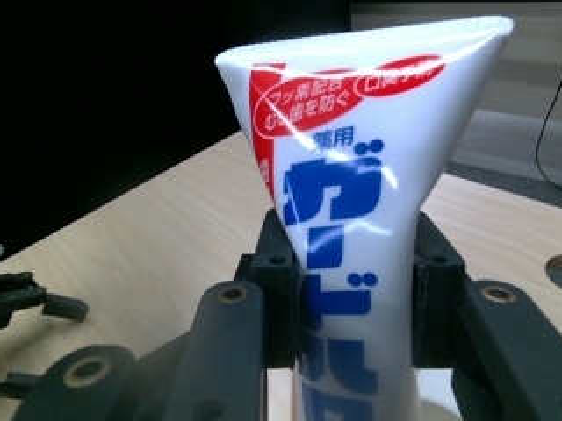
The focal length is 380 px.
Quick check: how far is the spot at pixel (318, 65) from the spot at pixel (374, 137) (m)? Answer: 0.019 m or so.
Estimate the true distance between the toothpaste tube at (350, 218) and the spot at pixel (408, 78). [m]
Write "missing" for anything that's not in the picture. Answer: It's about 0.029 m.
